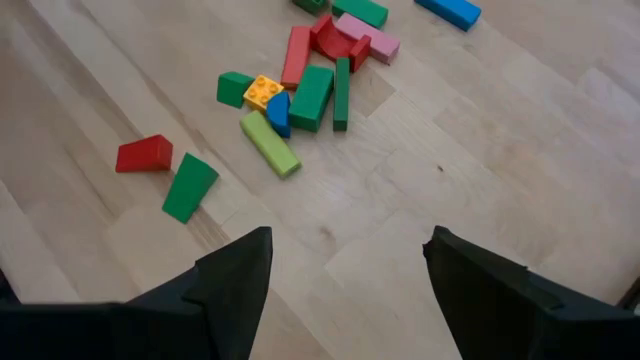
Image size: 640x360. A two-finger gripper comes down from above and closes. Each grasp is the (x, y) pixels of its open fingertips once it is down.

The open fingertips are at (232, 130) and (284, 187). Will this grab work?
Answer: No

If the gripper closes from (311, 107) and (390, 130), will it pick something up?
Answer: No

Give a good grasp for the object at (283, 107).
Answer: [[289, 85], [365, 106]]

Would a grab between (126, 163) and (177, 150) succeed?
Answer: No

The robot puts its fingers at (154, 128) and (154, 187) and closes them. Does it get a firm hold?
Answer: Yes

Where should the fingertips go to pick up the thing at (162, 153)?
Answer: [[140, 180], [145, 135]]

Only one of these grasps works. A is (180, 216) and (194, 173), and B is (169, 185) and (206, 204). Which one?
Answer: B

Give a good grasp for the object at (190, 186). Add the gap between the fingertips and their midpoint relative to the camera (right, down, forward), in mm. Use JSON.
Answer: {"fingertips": [[168, 184], [207, 204]], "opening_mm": 48, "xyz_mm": [-136, 12, 327]}

